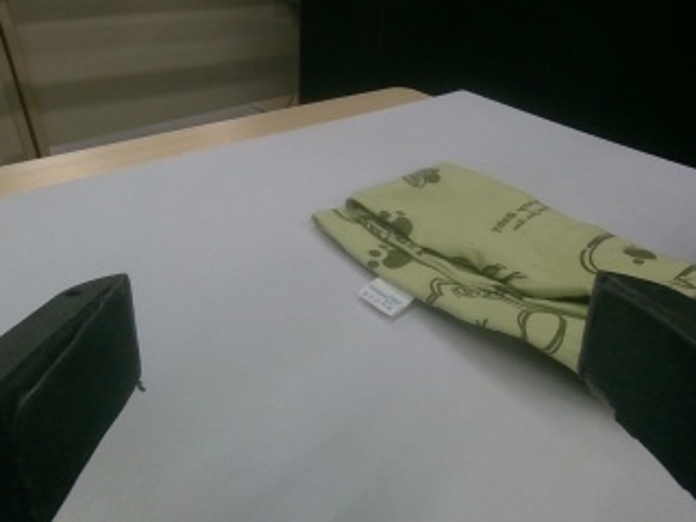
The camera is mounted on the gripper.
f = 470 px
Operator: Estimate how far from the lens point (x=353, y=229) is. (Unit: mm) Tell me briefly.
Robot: In this image, the depth of point (x=353, y=229) is roughly 313 millimeters.
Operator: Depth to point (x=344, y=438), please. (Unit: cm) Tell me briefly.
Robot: In camera coordinates, point (x=344, y=438) has a depth of 19.8 centimeters.
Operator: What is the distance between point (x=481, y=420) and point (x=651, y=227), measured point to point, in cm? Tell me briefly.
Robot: The real-world distance between point (x=481, y=420) and point (x=651, y=227) is approximately 25.5 centimeters.
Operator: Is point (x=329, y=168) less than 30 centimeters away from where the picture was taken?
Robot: no
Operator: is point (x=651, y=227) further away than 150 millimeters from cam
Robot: yes
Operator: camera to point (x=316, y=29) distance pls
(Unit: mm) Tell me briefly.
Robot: Point (x=316, y=29) appears at a camera distance of 1317 millimeters.
